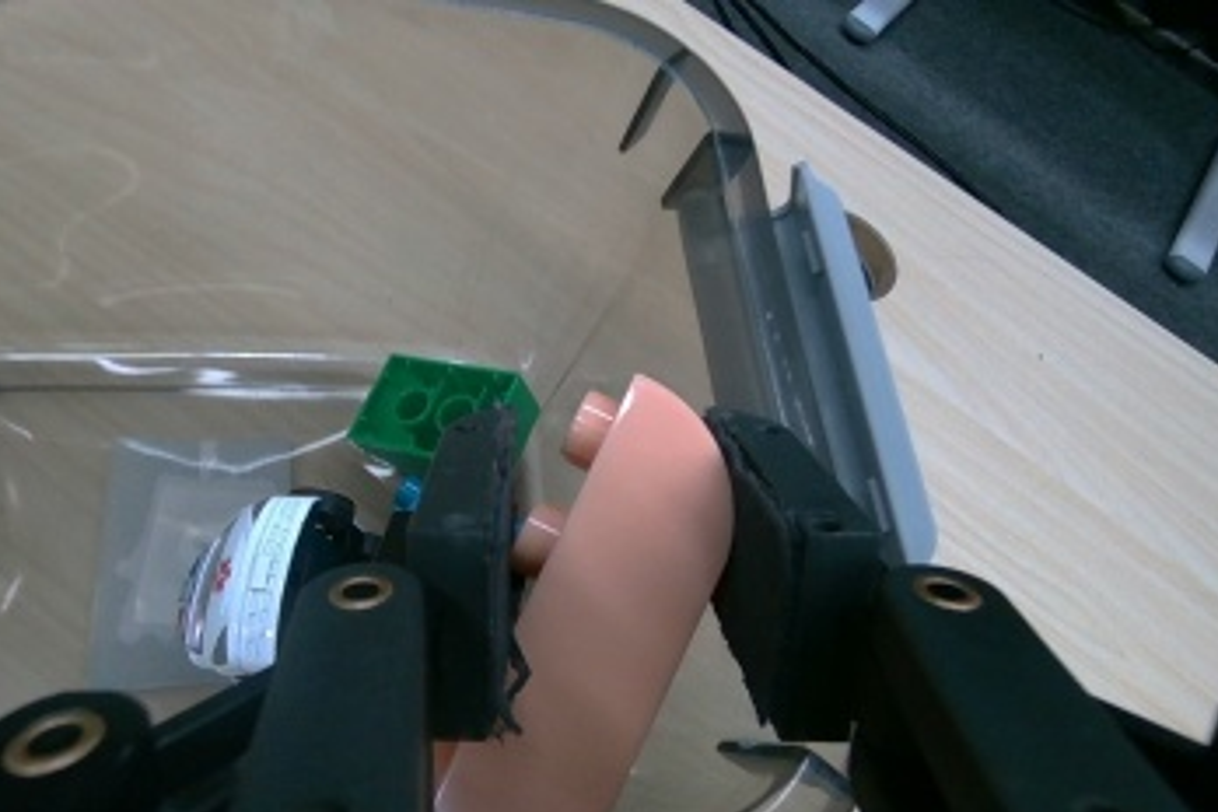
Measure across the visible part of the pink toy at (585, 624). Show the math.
Real size ≈ 1.9 cm
Endpoints: (528, 599), (675, 665)
Size in the image = √((675 - 528)² + (665 - 599)²) = 161 px
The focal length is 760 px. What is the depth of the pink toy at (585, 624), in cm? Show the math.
Distance from the camera = focal length · real size / size in the image = 760 · 1.9 / 161 = 9.0 cm
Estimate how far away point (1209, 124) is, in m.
1.674
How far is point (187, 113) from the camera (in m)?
0.282
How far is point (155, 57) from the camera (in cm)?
28.9
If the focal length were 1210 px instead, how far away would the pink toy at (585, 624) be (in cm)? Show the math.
Distance from the camera = focal length · real size / size in the image = 1210 · 1.9 / 161 = 14.3 cm
